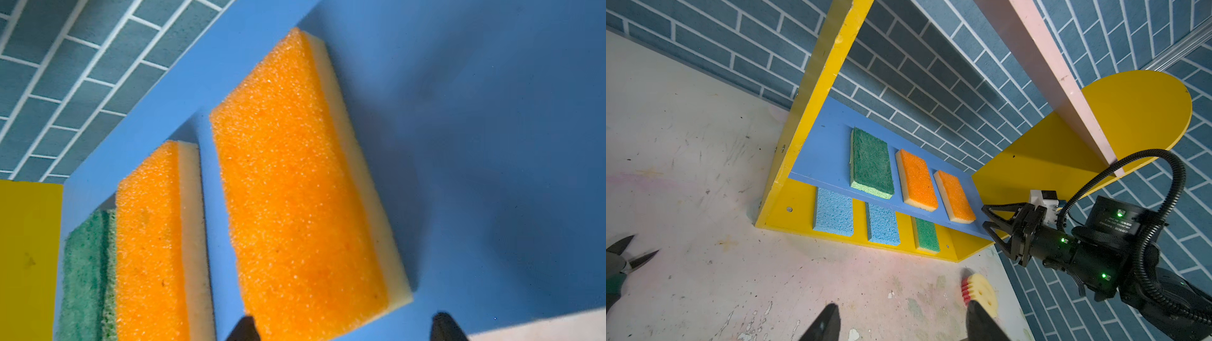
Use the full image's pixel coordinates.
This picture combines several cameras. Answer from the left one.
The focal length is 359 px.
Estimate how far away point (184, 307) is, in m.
0.185
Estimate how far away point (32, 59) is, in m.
0.417
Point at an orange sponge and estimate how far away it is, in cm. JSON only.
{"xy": [300, 197], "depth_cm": 14.3}
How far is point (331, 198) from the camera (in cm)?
13.3
